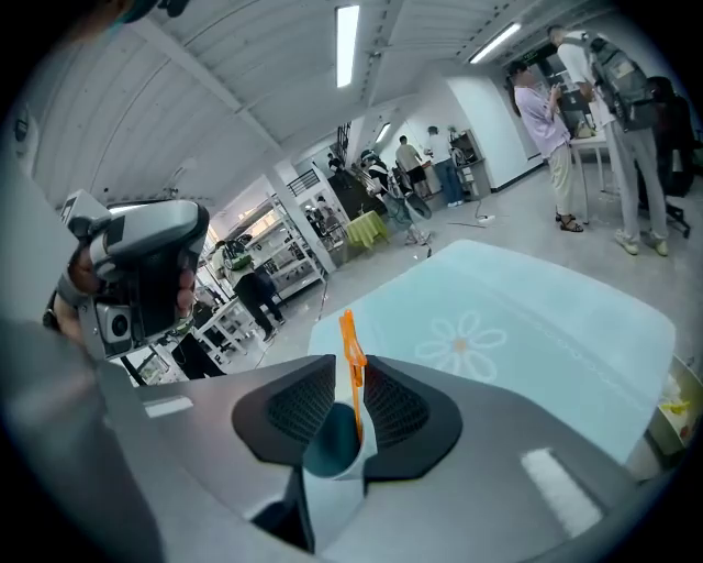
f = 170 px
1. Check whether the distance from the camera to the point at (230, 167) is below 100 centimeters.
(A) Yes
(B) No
B
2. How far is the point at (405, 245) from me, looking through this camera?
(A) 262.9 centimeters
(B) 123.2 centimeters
A
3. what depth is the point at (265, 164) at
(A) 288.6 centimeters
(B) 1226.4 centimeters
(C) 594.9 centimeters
A
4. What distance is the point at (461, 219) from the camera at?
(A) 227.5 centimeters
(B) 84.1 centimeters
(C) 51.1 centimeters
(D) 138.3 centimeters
A
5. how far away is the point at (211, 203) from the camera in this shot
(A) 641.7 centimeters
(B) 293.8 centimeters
B
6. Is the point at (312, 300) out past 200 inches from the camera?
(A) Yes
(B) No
B
